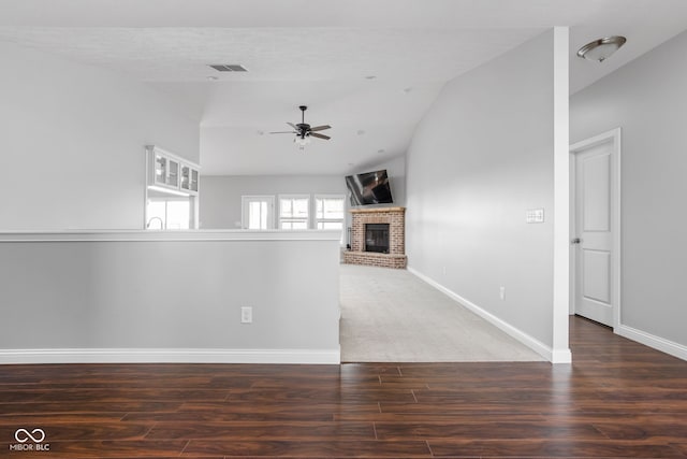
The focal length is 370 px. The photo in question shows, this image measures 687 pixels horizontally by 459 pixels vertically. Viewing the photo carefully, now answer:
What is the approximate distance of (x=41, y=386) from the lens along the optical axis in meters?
2.36

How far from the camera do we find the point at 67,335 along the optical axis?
278cm

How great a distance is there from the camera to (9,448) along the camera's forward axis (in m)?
1.72

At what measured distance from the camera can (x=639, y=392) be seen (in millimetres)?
2309

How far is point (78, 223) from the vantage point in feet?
11.7

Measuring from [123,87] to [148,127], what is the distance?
1.81ft

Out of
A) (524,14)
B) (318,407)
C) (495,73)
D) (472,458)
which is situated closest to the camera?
(472,458)

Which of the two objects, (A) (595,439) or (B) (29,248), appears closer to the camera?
(A) (595,439)

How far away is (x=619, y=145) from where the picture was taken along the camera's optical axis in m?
3.58

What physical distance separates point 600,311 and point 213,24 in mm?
4668

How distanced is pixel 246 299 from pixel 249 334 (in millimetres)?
269

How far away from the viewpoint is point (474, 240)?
452cm

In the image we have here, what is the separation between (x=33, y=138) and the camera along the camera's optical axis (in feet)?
10.3

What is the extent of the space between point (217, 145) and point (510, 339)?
24.7ft

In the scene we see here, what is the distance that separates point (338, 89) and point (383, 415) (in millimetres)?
4690

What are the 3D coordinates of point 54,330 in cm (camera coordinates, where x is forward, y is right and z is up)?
(277, -218, -76)

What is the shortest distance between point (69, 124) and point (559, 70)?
433 centimetres

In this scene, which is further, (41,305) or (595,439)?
(41,305)

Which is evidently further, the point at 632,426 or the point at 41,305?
the point at 41,305

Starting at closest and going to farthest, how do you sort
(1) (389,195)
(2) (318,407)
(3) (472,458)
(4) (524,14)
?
(3) (472,458) → (2) (318,407) → (4) (524,14) → (1) (389,195)

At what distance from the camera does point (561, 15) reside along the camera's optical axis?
8.85 ft

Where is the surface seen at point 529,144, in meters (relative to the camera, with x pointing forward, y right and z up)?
(3.21, 1.63, 0.74)

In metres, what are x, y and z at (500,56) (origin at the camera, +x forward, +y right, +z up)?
(3.83, 1.63, 1.80)
